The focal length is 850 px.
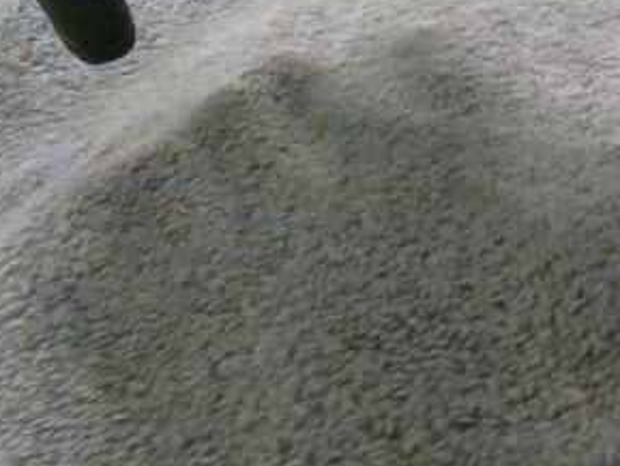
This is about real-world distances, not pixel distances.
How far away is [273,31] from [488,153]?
98 mm

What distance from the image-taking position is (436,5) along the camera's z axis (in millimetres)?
206

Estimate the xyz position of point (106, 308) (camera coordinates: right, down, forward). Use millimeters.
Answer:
(-33, 12, 144)

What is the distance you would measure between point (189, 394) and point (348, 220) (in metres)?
0.040

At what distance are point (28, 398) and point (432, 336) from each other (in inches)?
2.38

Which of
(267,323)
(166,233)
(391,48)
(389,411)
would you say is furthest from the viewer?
(391,48)

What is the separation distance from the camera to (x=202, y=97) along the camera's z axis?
202mm

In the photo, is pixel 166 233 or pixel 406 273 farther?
pixel 166 233

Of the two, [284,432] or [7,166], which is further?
[7,166]

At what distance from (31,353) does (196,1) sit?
0.498 ft

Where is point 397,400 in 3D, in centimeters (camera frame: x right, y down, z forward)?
(1.1, 2.1, 10.5)

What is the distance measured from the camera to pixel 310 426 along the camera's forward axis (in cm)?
10.6

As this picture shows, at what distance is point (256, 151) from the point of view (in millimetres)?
173

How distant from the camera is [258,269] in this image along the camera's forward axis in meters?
0.139

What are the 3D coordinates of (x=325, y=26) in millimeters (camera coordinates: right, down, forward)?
(4, -52, 217)

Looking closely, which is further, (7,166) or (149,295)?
(7,166)

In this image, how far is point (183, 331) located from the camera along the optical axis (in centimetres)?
13.2

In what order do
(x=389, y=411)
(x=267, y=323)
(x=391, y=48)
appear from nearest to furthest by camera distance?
(x=389, y=411)
(x=267, y=323)
(x=391, y=48)

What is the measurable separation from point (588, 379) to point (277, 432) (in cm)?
3.9

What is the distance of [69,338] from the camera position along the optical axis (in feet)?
0.457

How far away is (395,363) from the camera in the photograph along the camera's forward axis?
0.111m

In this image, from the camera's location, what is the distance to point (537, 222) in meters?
0.125

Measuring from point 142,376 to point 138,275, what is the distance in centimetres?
2.6
